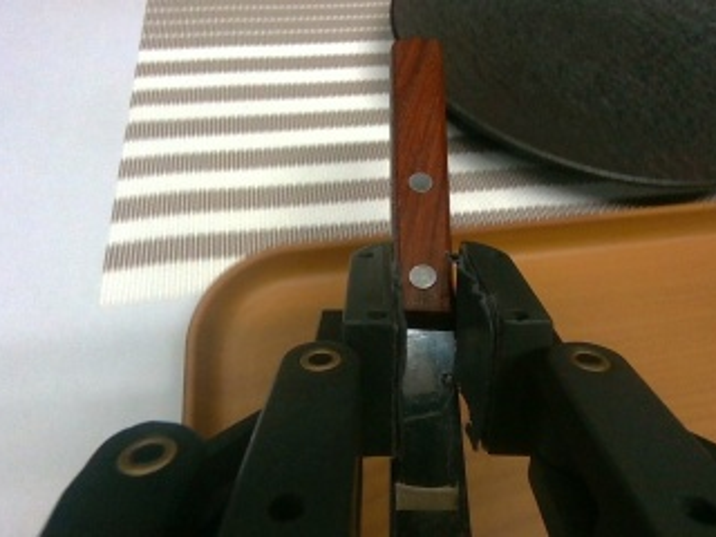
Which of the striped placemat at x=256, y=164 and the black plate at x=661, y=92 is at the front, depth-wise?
The striped placemat.
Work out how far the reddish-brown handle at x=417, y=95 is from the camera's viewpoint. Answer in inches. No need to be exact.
5 in.
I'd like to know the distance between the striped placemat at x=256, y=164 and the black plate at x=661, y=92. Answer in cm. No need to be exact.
20 cm.
